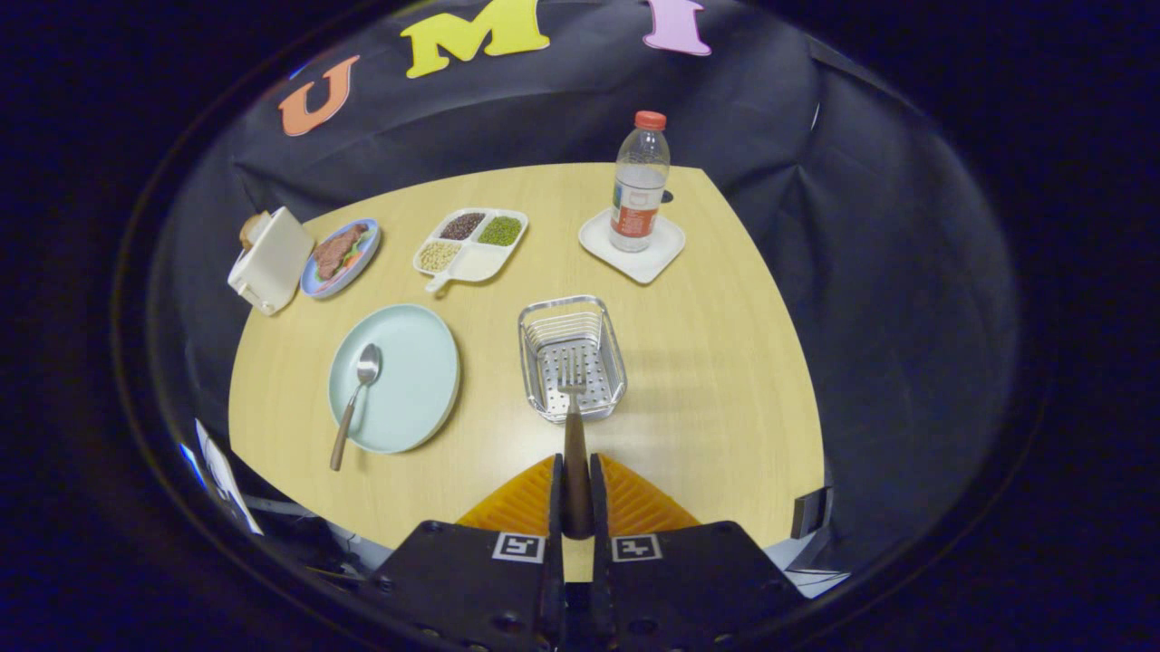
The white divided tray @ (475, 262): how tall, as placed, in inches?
about 0.6 in
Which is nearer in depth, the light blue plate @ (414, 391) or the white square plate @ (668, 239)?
the light blue plate
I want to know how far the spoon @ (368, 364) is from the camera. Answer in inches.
about 11.7 in
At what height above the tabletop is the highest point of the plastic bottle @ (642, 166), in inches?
about 8.8 in
